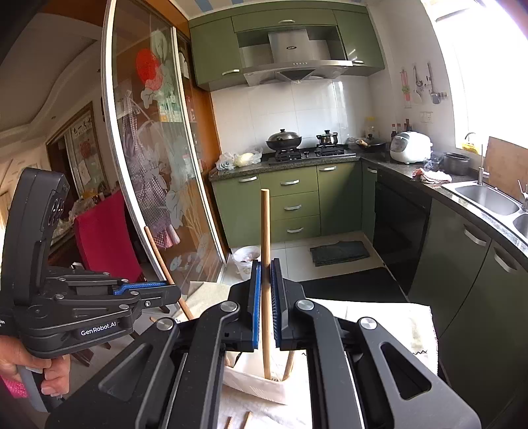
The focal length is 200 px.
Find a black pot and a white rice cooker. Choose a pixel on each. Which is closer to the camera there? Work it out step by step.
Black pot: at (283, 140), depth ≈ 162.0 cm
White rice cooker: at (409, 146), depth ≈ 101.4 cm
Compare the depths: 101.4 < 162.0
Closer: white rice cooker
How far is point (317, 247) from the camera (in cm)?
180.7
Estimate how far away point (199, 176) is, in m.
1.47
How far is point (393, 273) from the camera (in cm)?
118.9
